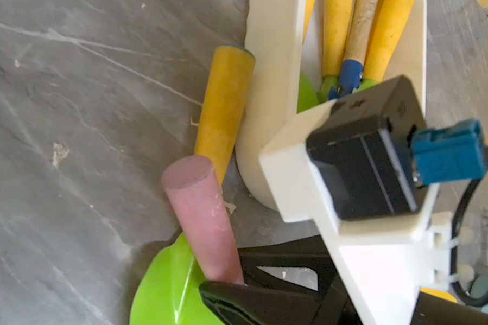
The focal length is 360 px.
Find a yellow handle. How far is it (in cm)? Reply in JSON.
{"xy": [234, 61], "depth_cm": 21.4}
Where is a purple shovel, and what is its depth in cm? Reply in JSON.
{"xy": [190, 183], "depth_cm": 17.8}
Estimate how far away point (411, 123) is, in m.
0.113
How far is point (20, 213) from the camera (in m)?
0.164
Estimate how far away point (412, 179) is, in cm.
11.0
